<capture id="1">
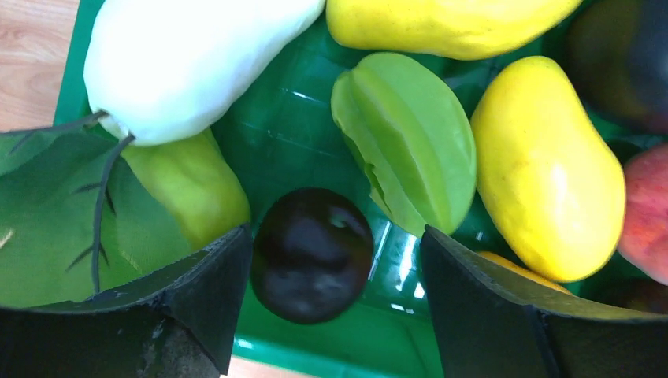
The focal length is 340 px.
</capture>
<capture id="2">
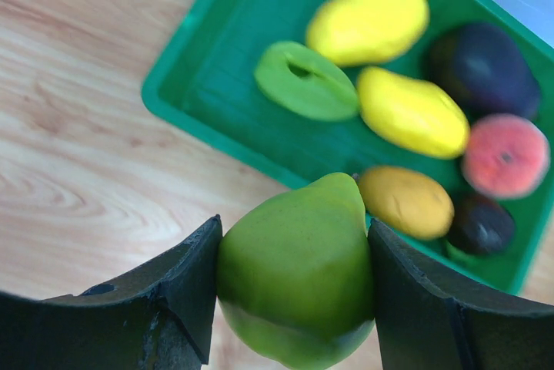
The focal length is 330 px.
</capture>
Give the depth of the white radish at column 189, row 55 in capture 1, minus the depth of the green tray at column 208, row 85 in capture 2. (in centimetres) -19.3 cm
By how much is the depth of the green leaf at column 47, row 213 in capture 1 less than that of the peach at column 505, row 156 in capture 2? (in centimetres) 20.0 cm
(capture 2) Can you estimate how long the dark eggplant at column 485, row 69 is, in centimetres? 12.4 cm
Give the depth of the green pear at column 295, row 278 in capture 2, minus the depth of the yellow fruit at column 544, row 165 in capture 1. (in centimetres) -4.2 cm
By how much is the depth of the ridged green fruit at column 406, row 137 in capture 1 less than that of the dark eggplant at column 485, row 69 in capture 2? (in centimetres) 15.1 cm
